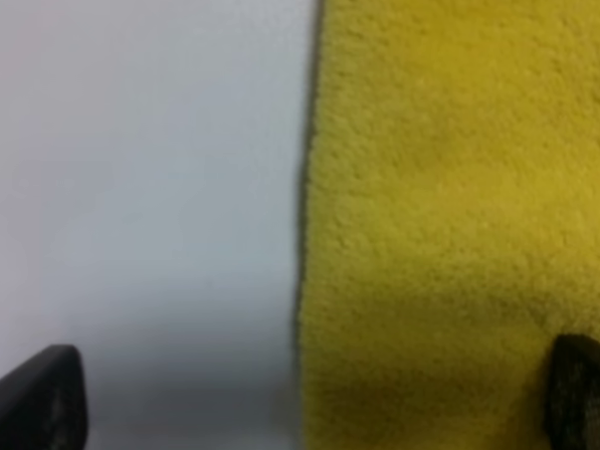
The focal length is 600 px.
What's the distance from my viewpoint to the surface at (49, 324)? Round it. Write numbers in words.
Twelve centimetres
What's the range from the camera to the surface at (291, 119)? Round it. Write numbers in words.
Eleven centimetres
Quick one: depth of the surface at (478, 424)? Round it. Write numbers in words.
Twelve centimetres
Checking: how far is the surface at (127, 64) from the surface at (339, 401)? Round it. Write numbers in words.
Seven centimetres
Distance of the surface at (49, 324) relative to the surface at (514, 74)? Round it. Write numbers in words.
Ten centimetres
